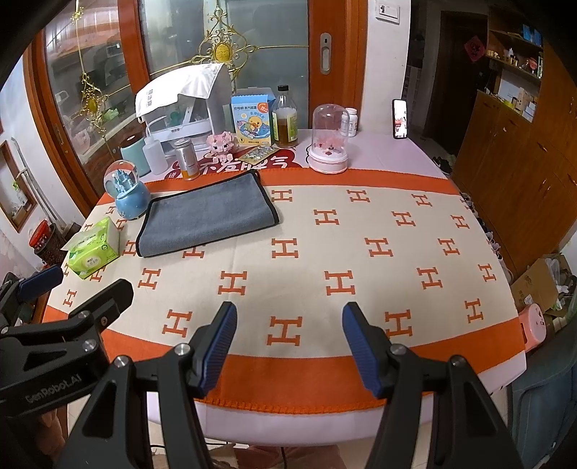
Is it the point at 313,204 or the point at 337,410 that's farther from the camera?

point at 313,204

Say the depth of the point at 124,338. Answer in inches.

11.1

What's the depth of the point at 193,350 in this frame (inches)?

2.9

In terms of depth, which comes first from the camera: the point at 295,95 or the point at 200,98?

point at 200,98

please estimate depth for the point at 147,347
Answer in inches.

10.9

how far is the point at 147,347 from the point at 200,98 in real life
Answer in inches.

24.8

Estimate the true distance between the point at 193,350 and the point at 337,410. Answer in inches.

9.9

